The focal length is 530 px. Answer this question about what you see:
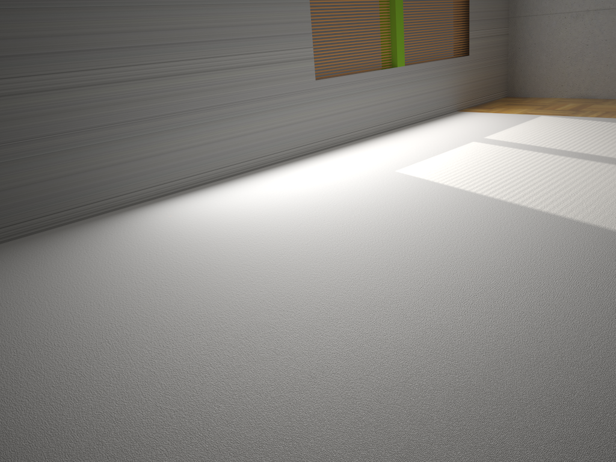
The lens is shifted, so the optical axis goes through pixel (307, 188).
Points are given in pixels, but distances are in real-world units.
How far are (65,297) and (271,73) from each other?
2.68 metres

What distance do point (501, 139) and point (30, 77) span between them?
3.86 meters

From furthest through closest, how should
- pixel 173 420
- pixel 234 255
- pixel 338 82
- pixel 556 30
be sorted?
pixel 556 30, pixel 338 82, pixel 234 255, pixel 173 420

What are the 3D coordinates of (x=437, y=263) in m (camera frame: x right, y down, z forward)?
(0.60, 0.35, 2.46)

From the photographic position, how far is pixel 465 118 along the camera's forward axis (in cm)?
620

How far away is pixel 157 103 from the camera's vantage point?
151 inches

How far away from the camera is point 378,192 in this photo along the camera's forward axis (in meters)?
3.63

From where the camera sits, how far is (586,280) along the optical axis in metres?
2.18

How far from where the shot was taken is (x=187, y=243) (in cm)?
298

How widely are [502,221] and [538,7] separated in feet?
17.3

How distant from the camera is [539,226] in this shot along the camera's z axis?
9.17 ft

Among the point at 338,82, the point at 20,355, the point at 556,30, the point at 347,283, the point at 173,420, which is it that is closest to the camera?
the point at 173,420

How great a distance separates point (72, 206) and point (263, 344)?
2.15 m

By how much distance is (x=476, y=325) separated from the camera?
1.93 m

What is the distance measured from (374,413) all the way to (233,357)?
56cm

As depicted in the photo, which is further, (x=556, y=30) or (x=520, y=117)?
(x=556, y=30)

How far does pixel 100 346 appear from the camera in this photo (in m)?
2.00

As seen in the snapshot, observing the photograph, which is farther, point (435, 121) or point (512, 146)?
point (435, 121)

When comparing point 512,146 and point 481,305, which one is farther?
point 512,146

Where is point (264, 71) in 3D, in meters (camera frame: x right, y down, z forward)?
(-0.36, -0.98, 4.47)

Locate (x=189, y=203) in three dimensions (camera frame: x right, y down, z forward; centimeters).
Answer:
(-83, 11, 373)

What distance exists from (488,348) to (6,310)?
6.63ft

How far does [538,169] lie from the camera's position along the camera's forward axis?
3855 millimetres
